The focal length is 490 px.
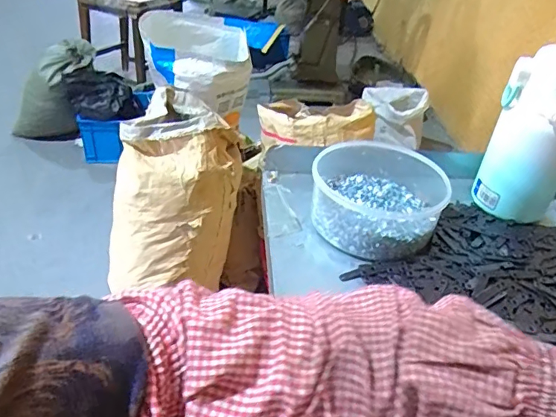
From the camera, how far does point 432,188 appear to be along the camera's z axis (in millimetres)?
611

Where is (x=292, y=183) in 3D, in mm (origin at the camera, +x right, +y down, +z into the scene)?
(19, -32, 635)

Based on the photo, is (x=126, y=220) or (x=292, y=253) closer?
(x=292, y=253)

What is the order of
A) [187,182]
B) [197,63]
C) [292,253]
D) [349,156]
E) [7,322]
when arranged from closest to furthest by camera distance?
[7,322] < [292,253] < [349,156] < [187,182] < [197,63]

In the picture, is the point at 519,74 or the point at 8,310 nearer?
the point at 8,310

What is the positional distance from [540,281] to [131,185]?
3.154 ft

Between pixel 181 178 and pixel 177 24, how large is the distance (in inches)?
28.89

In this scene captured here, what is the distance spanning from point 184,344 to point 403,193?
0.39 meters

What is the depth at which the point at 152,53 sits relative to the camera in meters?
1.45

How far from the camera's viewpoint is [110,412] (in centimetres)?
23.0

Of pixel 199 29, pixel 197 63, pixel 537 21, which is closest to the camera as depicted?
pixel 197 63

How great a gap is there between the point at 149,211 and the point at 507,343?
1.06 metres

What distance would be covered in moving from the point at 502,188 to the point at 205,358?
1.527ft

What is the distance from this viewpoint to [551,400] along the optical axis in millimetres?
263

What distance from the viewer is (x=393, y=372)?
0.27 m

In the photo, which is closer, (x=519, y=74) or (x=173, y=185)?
(x=519, y=74)

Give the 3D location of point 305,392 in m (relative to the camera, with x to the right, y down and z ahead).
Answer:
(0.015, 0.099, 0.264)

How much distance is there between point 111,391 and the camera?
23.2 centimetres

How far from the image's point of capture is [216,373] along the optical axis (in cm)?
26.1

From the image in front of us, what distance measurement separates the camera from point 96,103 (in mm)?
2109

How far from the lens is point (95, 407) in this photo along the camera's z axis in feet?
0.73

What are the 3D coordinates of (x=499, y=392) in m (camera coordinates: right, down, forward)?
(0.118, 0.098, 0.262)

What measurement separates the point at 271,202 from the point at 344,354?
1.113ft
